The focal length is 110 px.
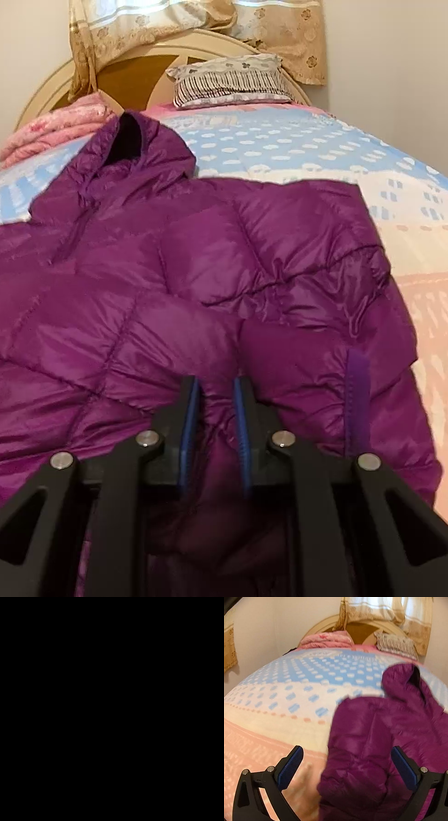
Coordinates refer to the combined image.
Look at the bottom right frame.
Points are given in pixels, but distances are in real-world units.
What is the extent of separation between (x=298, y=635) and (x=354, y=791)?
196.8 cm

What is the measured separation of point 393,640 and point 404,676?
111.7 centimetres

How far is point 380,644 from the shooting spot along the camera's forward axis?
1.053 meters

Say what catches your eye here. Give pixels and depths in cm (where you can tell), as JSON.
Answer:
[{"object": "bedspread", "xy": [276, 704], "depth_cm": 26.4}, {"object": "purple hooded puffer jacket", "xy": [380, 734]}]

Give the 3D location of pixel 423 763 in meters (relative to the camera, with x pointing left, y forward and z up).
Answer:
(-0.144, 0.115, -0.090)

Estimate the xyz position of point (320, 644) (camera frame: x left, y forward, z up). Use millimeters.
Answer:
(180, 985, 697)

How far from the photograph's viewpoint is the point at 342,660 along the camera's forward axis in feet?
1.871

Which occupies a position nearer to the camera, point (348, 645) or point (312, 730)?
point (312, 730)

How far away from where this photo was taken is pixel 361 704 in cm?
21.4

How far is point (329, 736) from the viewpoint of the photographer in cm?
17.2

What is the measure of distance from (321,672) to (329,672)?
0.122ft

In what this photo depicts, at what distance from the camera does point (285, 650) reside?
62.63 inches

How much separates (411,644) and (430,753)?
1.557m

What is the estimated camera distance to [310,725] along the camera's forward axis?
0.208 metres

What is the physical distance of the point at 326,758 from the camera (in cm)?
15.8

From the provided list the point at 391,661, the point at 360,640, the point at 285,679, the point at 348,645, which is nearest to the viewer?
the point at 285,679

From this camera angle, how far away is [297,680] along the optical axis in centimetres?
36.7
